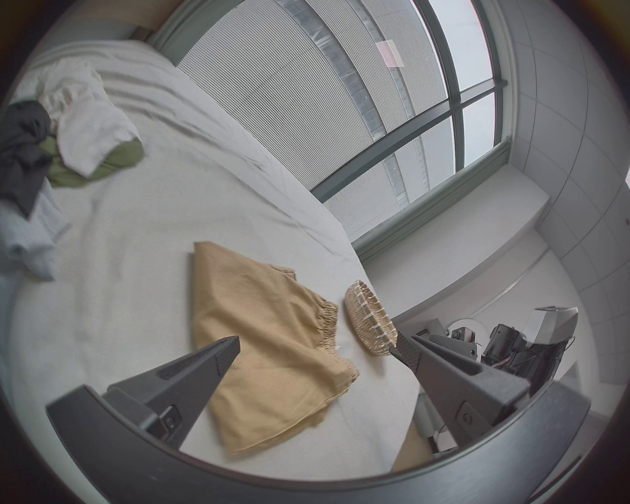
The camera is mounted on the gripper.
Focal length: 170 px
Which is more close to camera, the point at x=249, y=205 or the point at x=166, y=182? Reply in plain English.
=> The point at x=166, y=182 is nearer.
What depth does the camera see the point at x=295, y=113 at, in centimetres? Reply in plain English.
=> 90.5cm from the camera.
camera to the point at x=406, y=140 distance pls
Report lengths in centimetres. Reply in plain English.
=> I'd estimate 110.4cm.
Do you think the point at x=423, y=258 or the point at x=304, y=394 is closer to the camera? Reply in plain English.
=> It's the point at x=304, y=394.
